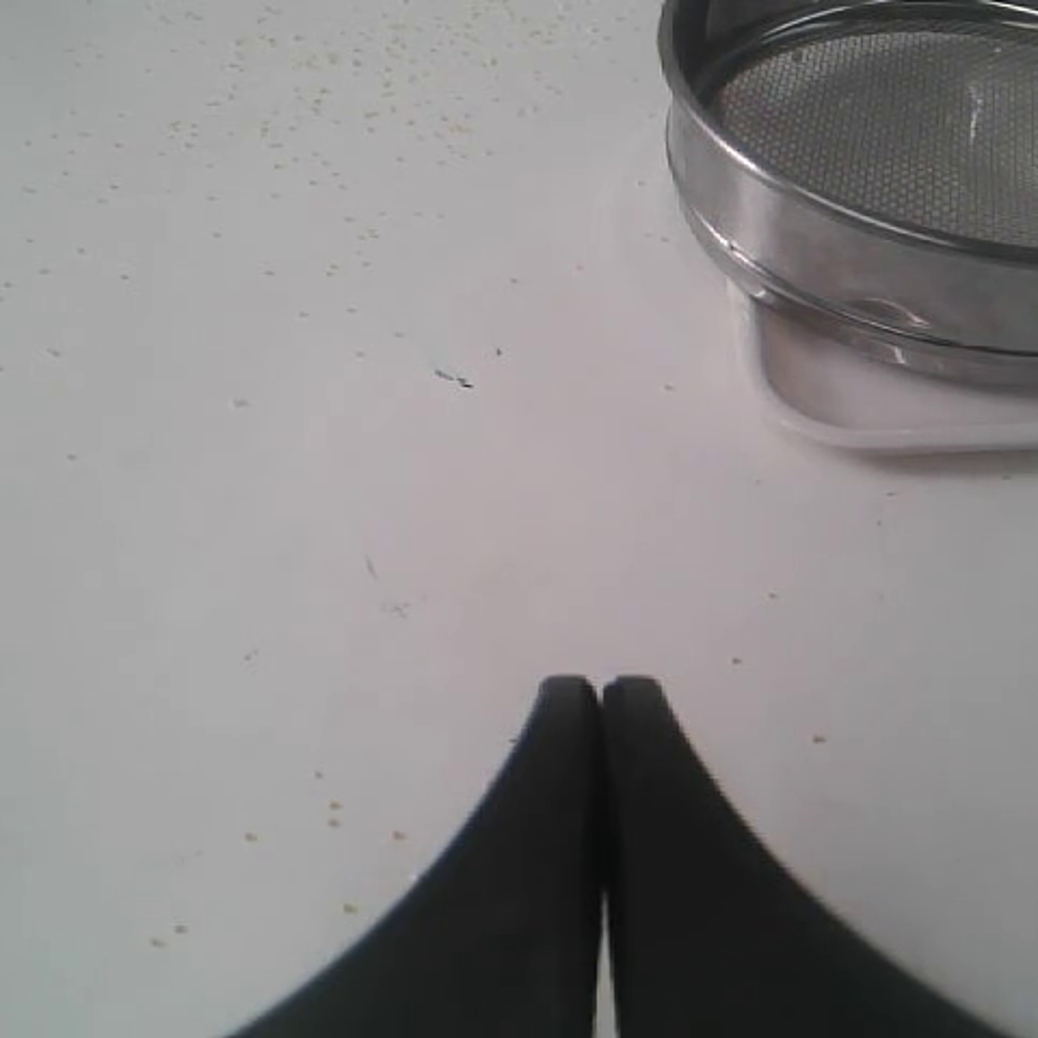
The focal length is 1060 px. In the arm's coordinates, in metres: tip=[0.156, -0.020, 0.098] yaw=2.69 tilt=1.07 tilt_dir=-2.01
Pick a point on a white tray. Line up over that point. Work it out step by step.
White tray: at (837, 398)
Going straight down, the gripper lands at: (599, 1018)
Gap right in the picture ~ 0.070 m
Gap up in the picture ~ 0.162 m
Picture right, in the arm's axes = (cos(yaw), sin(yaw)) = (cos(2.69), sin(2.69)) = (-0.900, 0.436)
Picture up, in the arm's axes = (-sin(yaw), cos(yaw)) = (-0.436, -0.900)
Move = gap right * picture right + gap up * picture up = 0.070 * (-0.900, 0.436) + 0.162 * (-0.436, -0.900) = (-0.134, -0.115) m
Target = tip + move = (0.156, -0.020) + (-0.134, -0.115) = (0.022, -0.135) m
Length of the move = sqrt((-0.134)**2 + (-0.115)**2) = 0.177 m
Lined up before moving (within 0.02 m)? 0.177 >= 0.02, so no
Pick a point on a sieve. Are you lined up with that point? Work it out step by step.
Sieve: at (1002, 193)
Going straight down, the gripper lands at: (599, 1018)
Gap right in the picture ~ 0.130 m
Gap up in the picture ~ 0.234 m
Picture right, in the arm's axes = (cos(yaw), sin(yaw)) = (cos(2.69), sin(2.69)) = (-0.900, 0.436)
Picture up, in the arm's axes = (-sin(yaw), cos(yaw)) = (-0.436, -0.900)
Move = gap right * picture right + gap up * picture up = 0.130 * (-0.900, 0.436) + 0.234 * (-0.436, -0.900) = (-0.219, -0.154) m
Target = tip + move = (0.156, -0.020) + (-0.219, -0.154) = (-0.063, -0.174) m
Length of the move = sqrt((-0.219)**2 + (-0.154)**2) = 0.268 m
Lined up (within 0.02 m)? 0.268 >= 0.02, so no
